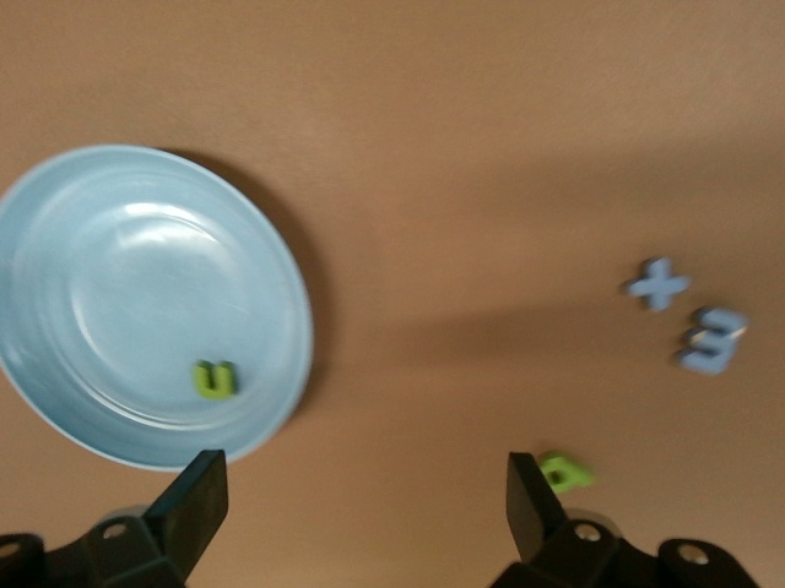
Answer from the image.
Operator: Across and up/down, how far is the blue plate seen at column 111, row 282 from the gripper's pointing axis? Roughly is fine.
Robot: You'd move 0.17 m to the left and 0.06 m up.
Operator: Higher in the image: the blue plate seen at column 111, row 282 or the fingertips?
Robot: In the image, the blue plate seen at column 111, row 282 appears higher than the fingertips.
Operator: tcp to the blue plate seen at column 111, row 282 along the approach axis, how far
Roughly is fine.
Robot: 0.13 m more.
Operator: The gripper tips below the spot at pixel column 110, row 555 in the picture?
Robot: No.
